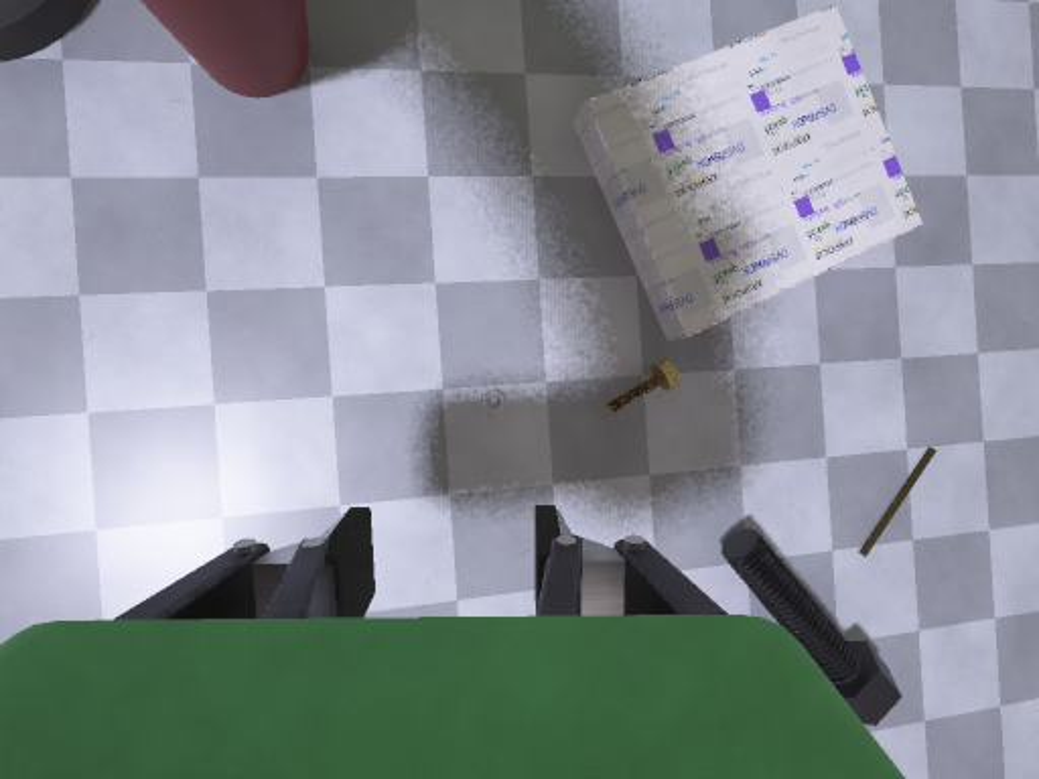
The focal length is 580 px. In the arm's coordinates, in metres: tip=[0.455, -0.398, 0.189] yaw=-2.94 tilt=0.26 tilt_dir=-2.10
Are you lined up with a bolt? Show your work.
Bolt: at (640, 390)
Where the gripper would land: (437, 487)
Offset right in the picture ≈ 0.091 m
Offset up in the picture ≈ 0.043 m
Picture right, in the arm's axes = (cos(yaw), sin(yaw)) = (cos(-2.94), sin(-2.94)) = (-0.980, -0.200)
Picture up, in the arm's axes = (-sin(yaw), cos(yaw)) = (0.200, -0.980)
Move = offset right × picture right + offset up × picture up = 0.091 × (-0.980, -0.200) + 0.043 × (0.200, -0.980) = (-0.081, -0.060) m
New position = tip + move = (0.455, -0.398) + (-0.081, -0.060) = (0.374, -0.458) m
Distance to move = √((-0.081)² + (-0.060)²) = 0.101 m
Lined up (within 0.02 m)? 0.101 ≥ 0.02, so no
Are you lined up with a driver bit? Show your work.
Driver bit: at (897, 502)
Where the gripper would land: (437, 487)
Offset right in the picture ≈ 0.233 m
Offset up in the picture ≈ -0.015 m
Picture right, in the arm's axes = (cos(yaw), sin(yaw)) = (cos(-2.94), sin(-2.94)) = (-0.980, -0.200)
Picture up, in the arm's axes = (-sin(yaw), cos(yaw)) = (0.200, -0.980)
Move = offset right × picture right + offset up × picture up = 0.233 × (-0.980, -0.200) + (-0.015) × (0.200, -0.980) = (-0.231, -0.032) m
New position = tip + move = (0.455, -0.398) + (-0.231, -0.032) = (0.224, -0.430) m
Distance to move = √((-0.231)² + (-0.032)²) = 0.233 m
Lined up (within 0.02 m)? 0.233 ≥ 0.02, so no
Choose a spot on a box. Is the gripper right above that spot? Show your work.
Box: at (747, 171)
Where the gripper would land: (437, 487)
Offset right in the picture ≈ 0.138 m
Offset up in the picture ≈ 0.142 m
Picture right, in the arm's axes = (cos(yaw), sin(yaw)) = (cos(-2.94), sin(-2.94)) = (-0.980, -0.200)
Picture up, in the arm's axes = (-sin(yaw), cos(yaw)) = (0.200, -0.980)
Move = offset right × picture right + offset up × picture up = 0.138 × (-0.980, -0.200) + 0.142 × (0.200, -0.980) = (-0.107, -0.167) m
New position = tip + move = (0.455, -0.398) + (-0.107, -0.167) = (0.348, -0.565) m
Distance to move = √((-0.107)² + (-0.167)²) = 0.198 m
Lined up (within 0.02 m)? 0.198 ≥ 0.02, so no
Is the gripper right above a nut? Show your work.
Nut: at (498, 396)
Where the gripper would land: (437, 487)
Offset right in the picture ≈ 0.027 m
Offset up in the picture ≈ 0.040 m
Picture right, in the arm's axes = (cos(yaw), sin(yaw)) = (cos(-2.94), sin(-2.94)) = (-0.980, -0.200)
Picture up, in the arm's axes = (-sin(yaw), cos(yaw)) = (0.200, -0.980)
Move = offset right × picture right + offset up × picture up = 0.027 × (-0.980, -0.200) + 0.040 × (0.200, -0.980) = (-0.018, -0.045) m
New position = tip + move = (0.455, -0.398) + (-0.018, -0.045) = (0.437, -0.443) m
Distance to move = √((-0.018)² + (-0.045)²) = 0.048 m
Lined up (within 0.02 m)? 0.048 ≥ 0.02, so no
